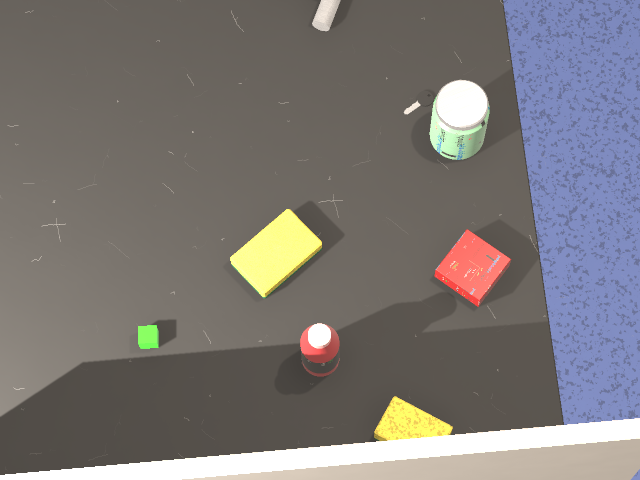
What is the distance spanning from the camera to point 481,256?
7.128ft

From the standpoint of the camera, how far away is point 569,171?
3.051 metres

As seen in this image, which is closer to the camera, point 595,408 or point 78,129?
point 78,129

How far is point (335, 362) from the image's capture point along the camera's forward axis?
2.119m

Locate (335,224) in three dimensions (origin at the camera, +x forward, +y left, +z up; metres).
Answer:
(2.223, -0.022, 0.022)

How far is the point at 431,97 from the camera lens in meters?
2.285

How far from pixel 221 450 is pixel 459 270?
0.402 metres

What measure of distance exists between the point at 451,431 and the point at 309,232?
13.22 inches

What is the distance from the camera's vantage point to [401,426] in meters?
2.088

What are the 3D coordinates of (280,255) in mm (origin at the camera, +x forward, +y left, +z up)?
(2182, 54, -21)

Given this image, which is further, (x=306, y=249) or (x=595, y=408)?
(x=595, y=408)

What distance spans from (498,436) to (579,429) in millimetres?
80

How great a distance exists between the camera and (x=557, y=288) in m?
2.970

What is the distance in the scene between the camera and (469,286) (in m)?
2.158

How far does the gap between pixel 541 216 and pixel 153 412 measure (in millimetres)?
1128

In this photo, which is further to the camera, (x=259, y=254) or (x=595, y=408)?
(x=595, y=408)

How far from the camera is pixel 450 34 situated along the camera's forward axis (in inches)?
91.47
